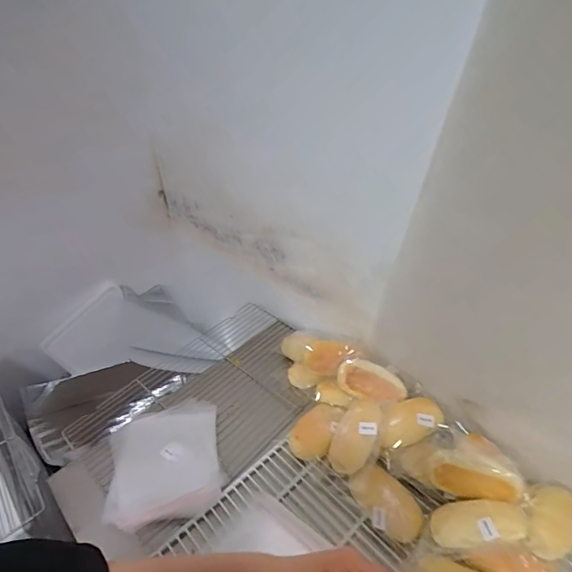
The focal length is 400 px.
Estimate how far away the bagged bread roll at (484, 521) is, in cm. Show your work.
Endpoints: (428, 528), (526, 515)
Actual size ≈ 14.3 cm
Size in the image = √((526 - 428)² + (528 - 515)²) = 99 px
Distance = focal length · actual size / size in the image = 400 · 14.3 / 99 = 57.8 cm
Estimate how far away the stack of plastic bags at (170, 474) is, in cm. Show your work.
Endpoints: (185, 401), (184, 517)
Actual size ≈ 21.2 cm
Size in the image = √((185 - 184)² + (517 - 401)²) = 116 px
Distance = focal length · actual size / size in the image = 400 · 21.2 / 116 = 73.1 cm
